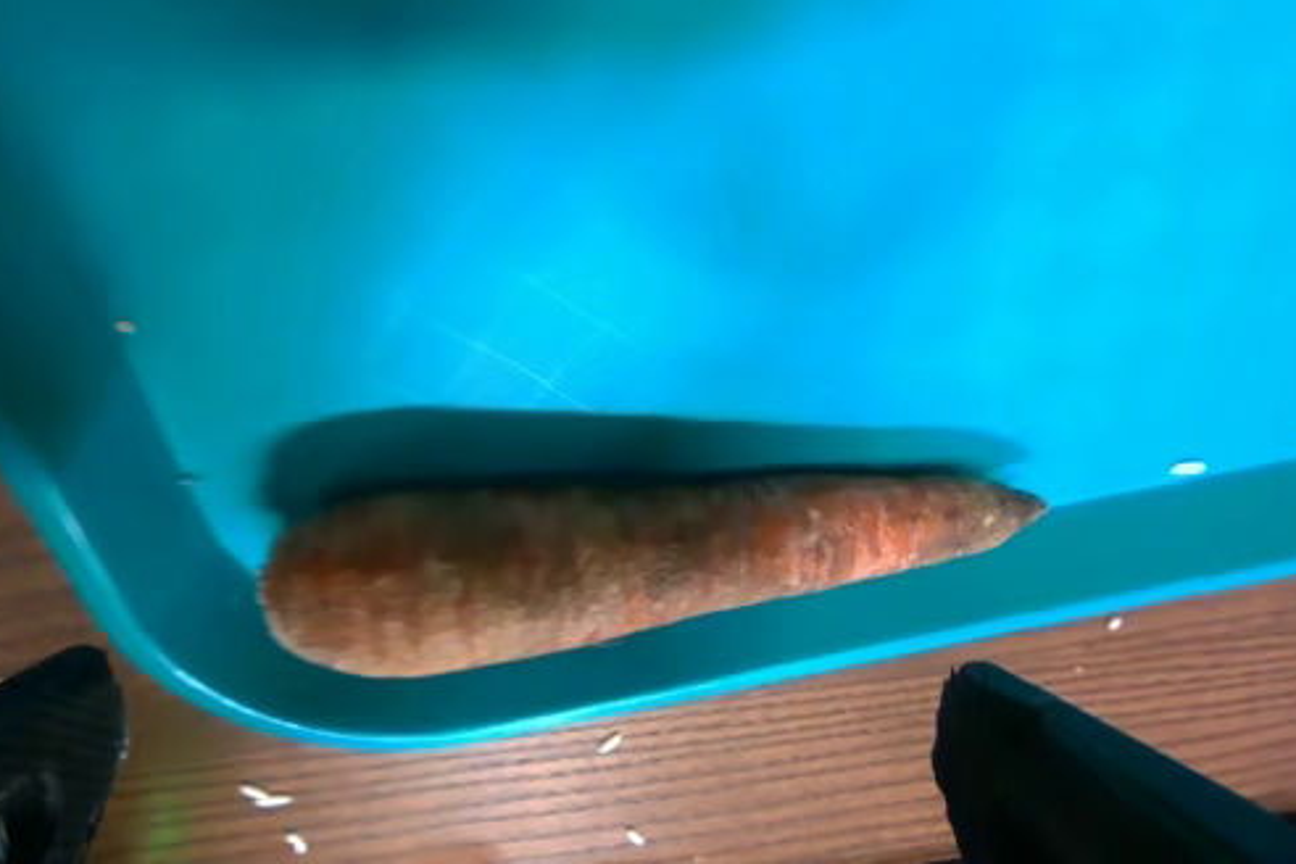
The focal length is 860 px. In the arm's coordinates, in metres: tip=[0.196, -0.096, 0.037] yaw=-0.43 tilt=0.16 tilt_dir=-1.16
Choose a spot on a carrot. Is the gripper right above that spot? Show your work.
Carrot: pixel (638, 562)
Where the gripper would land: (498, 506)
Error right in the picture ≈ 0.019 m
Error up in the picture ≈ -0.009 m
Picture right, in the arm's axes = (cos(yaw), sin(yaw)) = (cos(-0.43), sin(-0.43)) = (0.909, -0.417)
Picture up, in the arm's axes = (-sin(yaw), cos(yaw)) = (0.417, 0.909)
Move = error right × picture right + error up × picture up = 0.019 × (0.909, -0.417) + (-0.009) × (0.417, 0.909) = (0.014, -0.016) m
New position = tip + move = (0.196, -0.096) + (0.014, -0.016) = (0.210, -0.112) m
Distance to move = √(0.014² + (-0.016)²) = 0.021 m
Lined up (within 0.02 m)? 0.021 ≥ 0.02, so no
